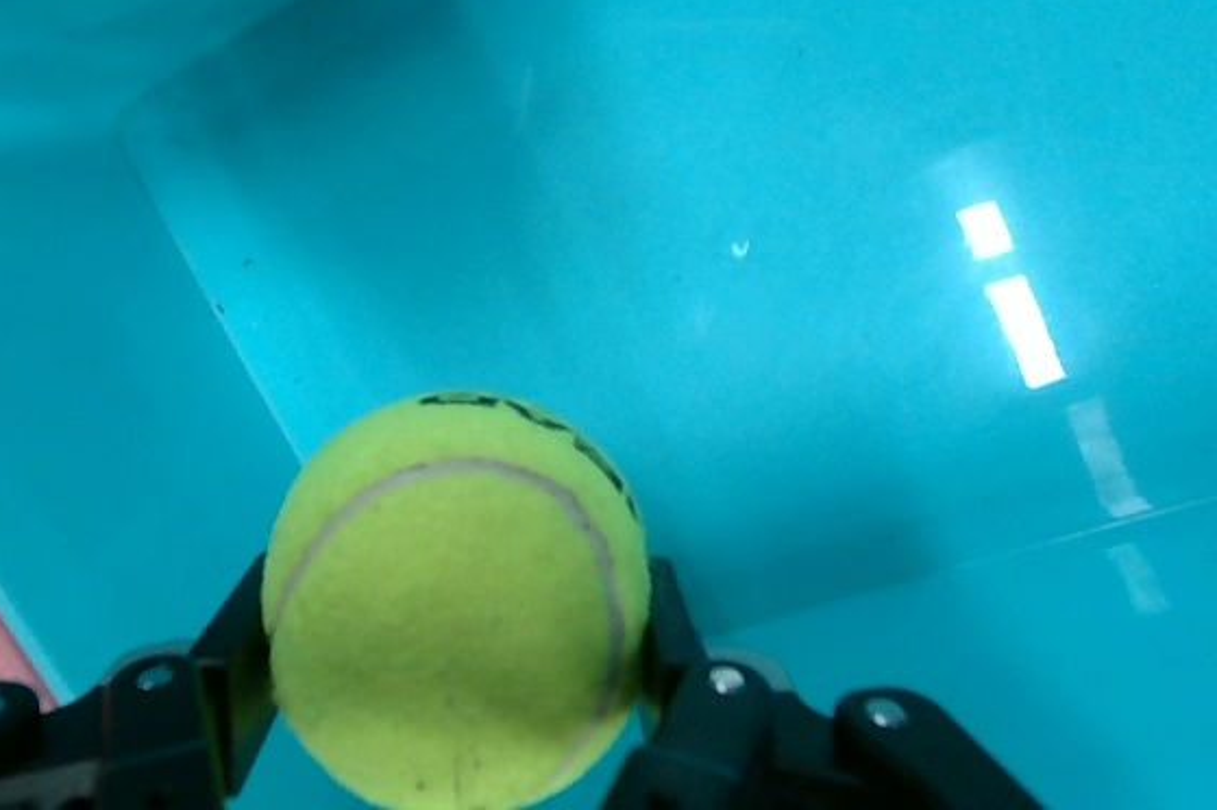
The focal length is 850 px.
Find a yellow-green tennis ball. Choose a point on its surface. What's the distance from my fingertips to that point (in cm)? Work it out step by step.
Where the fingertips would meet: pixel (470, 597), depth ≈ 16.4 cm
Yellow-green tennis ball: pixel (460, 582), depth ≈ 12.3 cm
Ahead = object depth - fingertip depth = 12.3 - 16.4 = -4.1 cm
Right of the fingertips ≈ 0.1 cm
Down from the fingertips ≈ -1.7 cm
Total distance = √(ahead² + right² + down²) = √((-4.1)² + 0.1² + (-1.7)²) = 4.4 cm
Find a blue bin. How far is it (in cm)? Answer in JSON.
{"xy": [750, 118], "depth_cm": 21.5}
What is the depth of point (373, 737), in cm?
12.3
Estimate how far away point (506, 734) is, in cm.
12.3
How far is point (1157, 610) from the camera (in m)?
0.199
